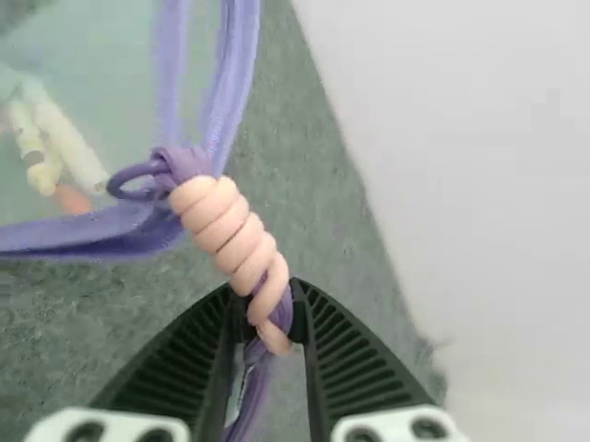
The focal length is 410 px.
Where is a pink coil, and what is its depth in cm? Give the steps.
Position in the image: (209, 204)
Edge pixels: (227, 273), (275, 240)
Span in the image = sqrt((275 - 227)**2 + (273 - 240)**2) = 58 px
Physical span ~ 1.4 cm
Distance = focal length * physical span / span in the image = 410 * 1.4 / 58 = 9.9 cm
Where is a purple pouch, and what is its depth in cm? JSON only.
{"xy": [93, 110], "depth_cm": 30.9}
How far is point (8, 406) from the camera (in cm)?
25.5
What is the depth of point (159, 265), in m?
0.344
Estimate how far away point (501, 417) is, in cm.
63.9
